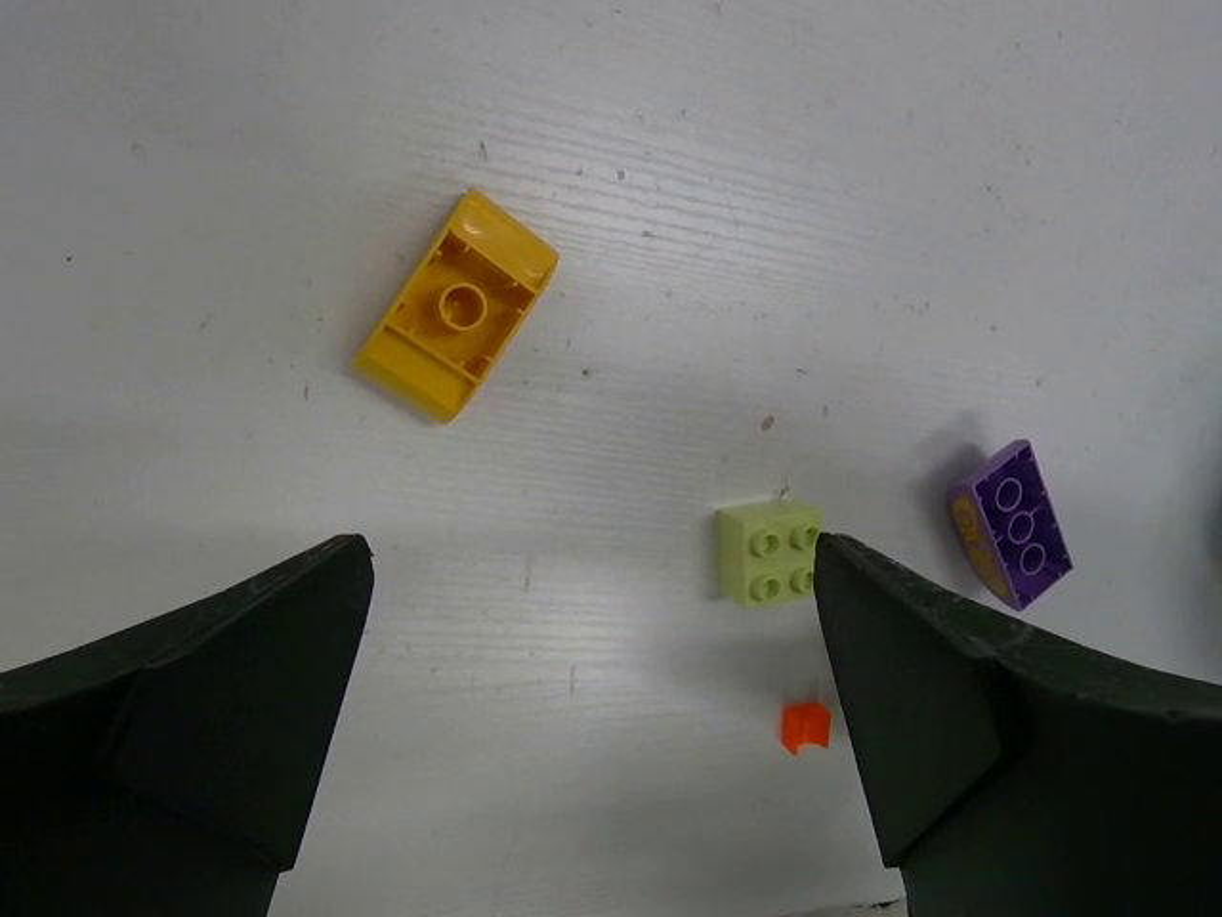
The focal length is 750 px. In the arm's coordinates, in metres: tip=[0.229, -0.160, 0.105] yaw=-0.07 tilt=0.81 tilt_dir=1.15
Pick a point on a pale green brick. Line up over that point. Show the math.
Pale green brick: at (766, 539)
Where the gripper would land: (496, 480)
Offset right in the image ≈ 0.089 m
Offset up in the image ≈ -0.023 m
Image right, in the arm's axes = (cos(yaw), sin(yaw)) = (cos(-0.07), sin(-0.07)) = (0.998, -0.070)
Image up, in the arm's axes = (-sin(yaw), cos(yaw)) = (0.070, 0.998)
Move = offset right * image right + offset up * image up = 0.089 * (0.998, -0.070) + (-0.023) * (0.070, 0.998) = (0.087, -0.029) m
Goal = tip + move = (0.229, -0.160) + (0.087, -0.029) = (0.316, -0.189) m
Length of the move = sqrt(0.087^2 + (-0.029)^2) = 0.092 m
Lined up to begin with (within 0.02 m)? 0.092 >= 0.02, so no
